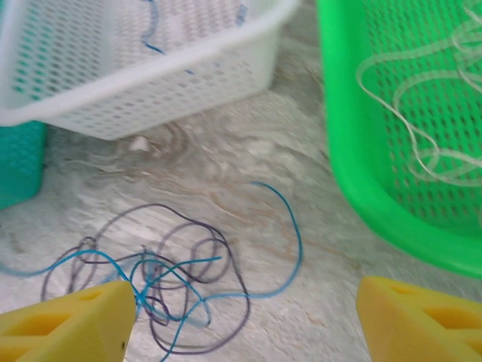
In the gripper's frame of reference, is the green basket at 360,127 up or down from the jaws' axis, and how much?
3.2 cm up
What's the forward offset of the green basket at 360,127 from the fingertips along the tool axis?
7.8 cm
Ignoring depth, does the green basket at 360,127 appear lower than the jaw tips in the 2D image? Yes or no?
No
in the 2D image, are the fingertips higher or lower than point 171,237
Lower
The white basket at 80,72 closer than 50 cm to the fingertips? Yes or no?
Yes
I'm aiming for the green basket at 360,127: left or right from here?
Right
